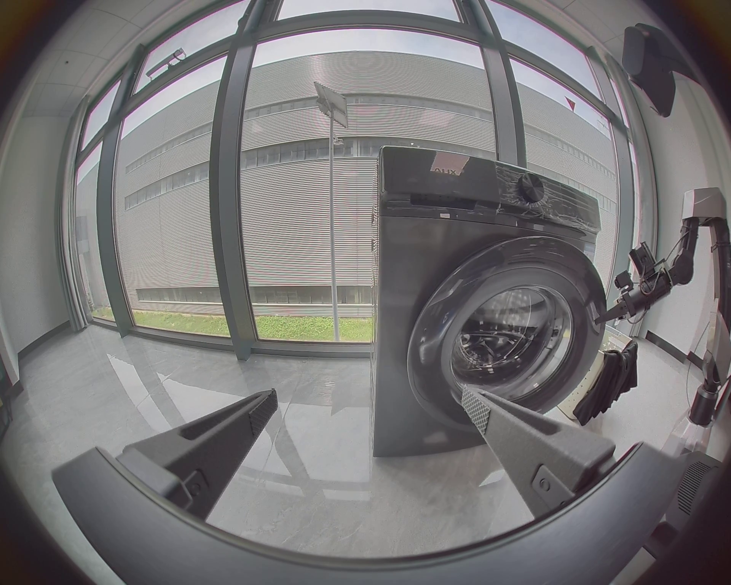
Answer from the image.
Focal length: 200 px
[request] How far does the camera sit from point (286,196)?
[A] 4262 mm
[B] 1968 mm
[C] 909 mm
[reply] C
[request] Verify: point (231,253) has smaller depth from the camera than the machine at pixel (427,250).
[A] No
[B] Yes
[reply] A
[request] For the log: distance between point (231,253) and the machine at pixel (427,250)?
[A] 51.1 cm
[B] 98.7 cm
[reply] B
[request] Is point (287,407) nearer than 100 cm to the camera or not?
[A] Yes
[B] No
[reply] A
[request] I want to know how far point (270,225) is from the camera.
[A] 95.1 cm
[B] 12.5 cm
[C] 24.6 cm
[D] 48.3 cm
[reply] A
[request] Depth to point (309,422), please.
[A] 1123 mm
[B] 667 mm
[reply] B
